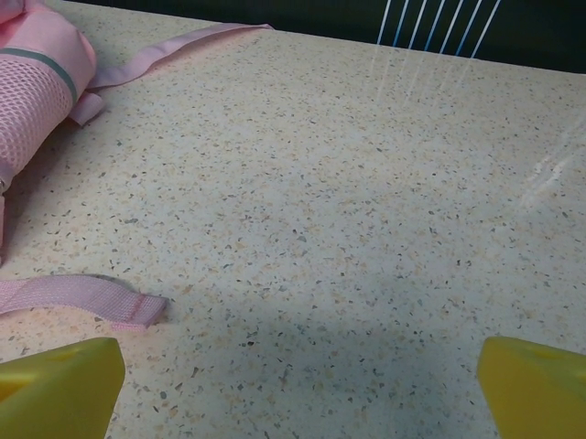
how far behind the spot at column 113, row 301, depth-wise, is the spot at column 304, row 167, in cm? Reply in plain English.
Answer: By about 7.6 centimeters.
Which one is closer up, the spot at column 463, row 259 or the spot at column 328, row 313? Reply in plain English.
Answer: It looks like the spot at column 328, row 313 is nearer.
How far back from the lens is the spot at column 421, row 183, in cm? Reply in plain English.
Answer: Roughly 25.4 centimeters.
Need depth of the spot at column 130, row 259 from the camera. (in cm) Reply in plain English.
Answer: 19.4 centimeters, roughly.
